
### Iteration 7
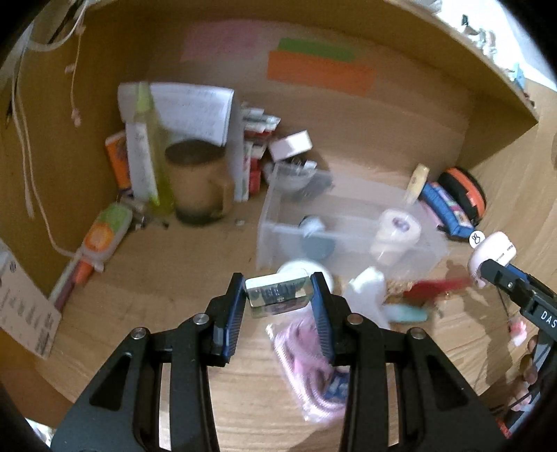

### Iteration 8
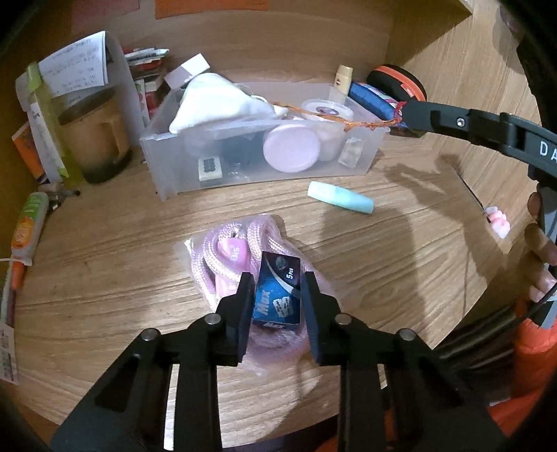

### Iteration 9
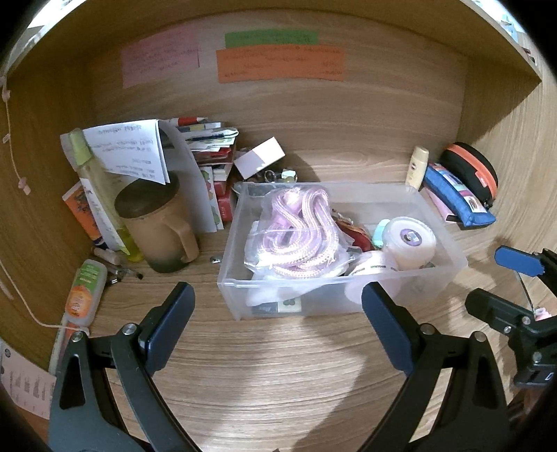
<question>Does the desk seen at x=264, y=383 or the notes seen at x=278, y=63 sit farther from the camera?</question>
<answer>the notes</answer>
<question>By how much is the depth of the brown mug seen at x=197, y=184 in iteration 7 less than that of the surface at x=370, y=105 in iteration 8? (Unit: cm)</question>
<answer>9.5 cm</answer>
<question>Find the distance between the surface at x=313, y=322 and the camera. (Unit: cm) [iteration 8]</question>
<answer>8.2 cm</answer>
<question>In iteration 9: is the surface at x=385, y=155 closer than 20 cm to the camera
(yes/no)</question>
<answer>no</answer>
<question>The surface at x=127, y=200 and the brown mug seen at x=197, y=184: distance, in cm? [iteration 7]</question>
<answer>16.4 cm</answer>
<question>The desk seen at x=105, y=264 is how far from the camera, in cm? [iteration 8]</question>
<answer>15.1 cm</answer>
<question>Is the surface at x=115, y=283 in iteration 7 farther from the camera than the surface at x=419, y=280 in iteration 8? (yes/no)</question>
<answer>yes</answer>
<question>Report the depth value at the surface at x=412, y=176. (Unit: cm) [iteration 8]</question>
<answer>27.7 cm</answer>
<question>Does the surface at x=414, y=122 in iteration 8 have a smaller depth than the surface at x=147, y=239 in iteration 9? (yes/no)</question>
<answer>yes</answer>
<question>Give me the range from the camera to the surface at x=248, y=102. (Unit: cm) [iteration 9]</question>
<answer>30.8 cm</answer>
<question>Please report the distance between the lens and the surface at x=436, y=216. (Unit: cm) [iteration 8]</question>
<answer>22.8 cm</answer>
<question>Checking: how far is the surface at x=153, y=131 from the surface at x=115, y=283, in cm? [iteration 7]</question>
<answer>21.1 cm</answer>
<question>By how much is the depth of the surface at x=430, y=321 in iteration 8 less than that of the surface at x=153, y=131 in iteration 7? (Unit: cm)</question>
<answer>9.9 cm</answer>
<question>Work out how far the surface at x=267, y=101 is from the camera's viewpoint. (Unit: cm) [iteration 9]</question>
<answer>31.0 cm</answer>
